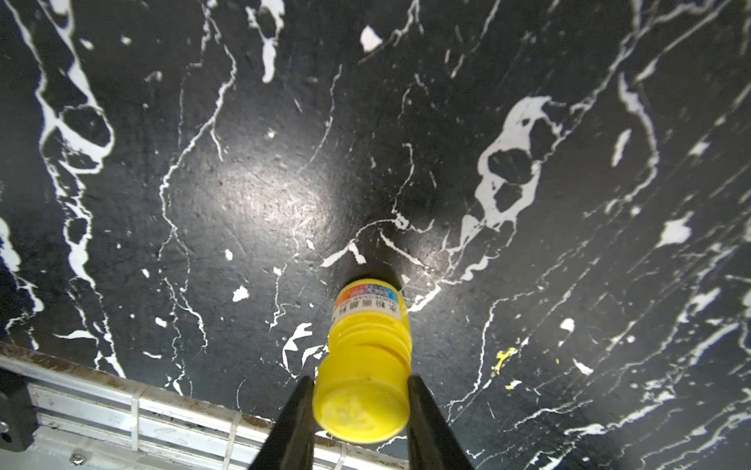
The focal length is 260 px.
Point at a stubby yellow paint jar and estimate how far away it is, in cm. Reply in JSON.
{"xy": [361, 397], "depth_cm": 7.7}
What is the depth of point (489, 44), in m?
0.079
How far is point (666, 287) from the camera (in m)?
0.111
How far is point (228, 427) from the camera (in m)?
0.167
